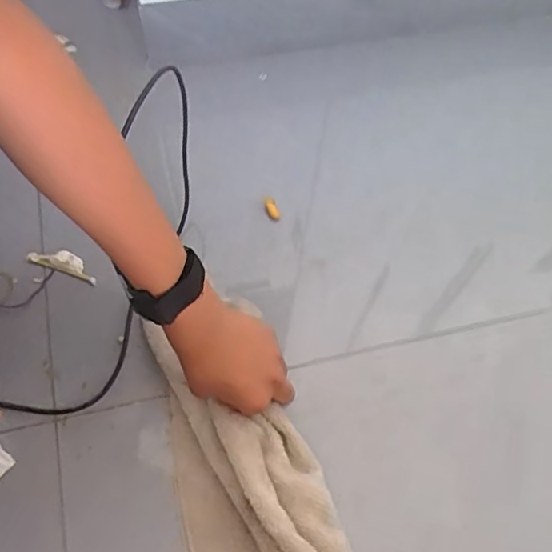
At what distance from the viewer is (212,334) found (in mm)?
483

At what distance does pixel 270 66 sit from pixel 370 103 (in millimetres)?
144

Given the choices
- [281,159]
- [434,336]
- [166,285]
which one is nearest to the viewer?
[166,285]

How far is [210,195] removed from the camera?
2.219ft

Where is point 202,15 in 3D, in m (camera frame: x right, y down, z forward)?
(-0.092, -0.325, 0.712)

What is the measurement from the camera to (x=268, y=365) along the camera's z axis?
20.67 inches

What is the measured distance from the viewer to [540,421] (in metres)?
0.575

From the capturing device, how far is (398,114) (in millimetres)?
785

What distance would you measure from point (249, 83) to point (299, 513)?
1.781 ft

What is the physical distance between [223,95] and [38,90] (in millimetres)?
459

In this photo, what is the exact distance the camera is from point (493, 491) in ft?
1.809

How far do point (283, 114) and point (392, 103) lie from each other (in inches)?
5.92

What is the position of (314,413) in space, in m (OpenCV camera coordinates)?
(0.039, 0.138, 0.573)

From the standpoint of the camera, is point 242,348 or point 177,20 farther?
point 177,20

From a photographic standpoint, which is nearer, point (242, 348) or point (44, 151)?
point (44, 151)

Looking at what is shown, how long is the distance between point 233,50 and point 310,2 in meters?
0.117

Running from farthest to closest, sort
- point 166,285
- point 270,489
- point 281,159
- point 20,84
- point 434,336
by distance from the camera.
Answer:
point 281,159 > point 434,336 > point 270,489 > point 166,285 > point 20,84

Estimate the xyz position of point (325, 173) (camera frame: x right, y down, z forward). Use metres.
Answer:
(0.066, -0.138, 0.768)

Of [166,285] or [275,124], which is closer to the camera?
[166,285]

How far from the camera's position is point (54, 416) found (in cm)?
55.9

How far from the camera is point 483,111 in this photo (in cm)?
96.1

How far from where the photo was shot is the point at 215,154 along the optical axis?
0.727 metres

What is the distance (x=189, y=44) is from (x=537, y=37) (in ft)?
1.676
